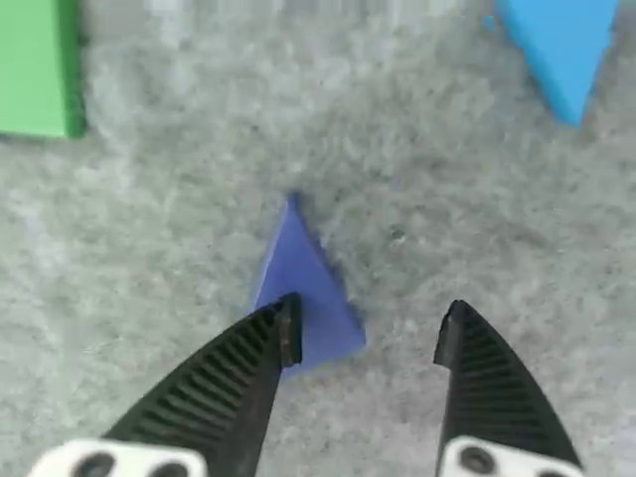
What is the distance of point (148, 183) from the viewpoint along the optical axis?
0.116 meters

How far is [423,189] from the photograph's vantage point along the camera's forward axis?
0.117 metres

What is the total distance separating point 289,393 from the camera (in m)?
0.142

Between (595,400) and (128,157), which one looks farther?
(595,400)

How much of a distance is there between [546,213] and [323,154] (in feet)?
0.201

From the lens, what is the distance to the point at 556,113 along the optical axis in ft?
0.357

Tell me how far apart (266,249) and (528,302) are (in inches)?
3.02

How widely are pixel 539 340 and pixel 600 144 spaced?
0.059 meters

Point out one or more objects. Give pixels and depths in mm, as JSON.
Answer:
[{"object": "light blue triangle", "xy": [563, 41], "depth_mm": 95}, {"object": "dark blue triangle", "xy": [303, 283], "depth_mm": 126}, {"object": "green square", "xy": [39, 67], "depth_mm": 98}]

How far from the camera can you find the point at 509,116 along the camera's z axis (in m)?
0.110

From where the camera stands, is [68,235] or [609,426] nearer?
[68,235]

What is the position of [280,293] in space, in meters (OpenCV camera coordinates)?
(-0.009, 0.017, 0.127)

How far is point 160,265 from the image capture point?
0.125 metres

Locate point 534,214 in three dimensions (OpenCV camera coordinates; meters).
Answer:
(0.058, -0.005, 0.120)

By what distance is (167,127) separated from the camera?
4.35 inches

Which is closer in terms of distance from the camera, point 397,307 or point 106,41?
point 106,41

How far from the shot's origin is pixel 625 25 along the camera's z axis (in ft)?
0.337

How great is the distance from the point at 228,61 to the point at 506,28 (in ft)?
0.209
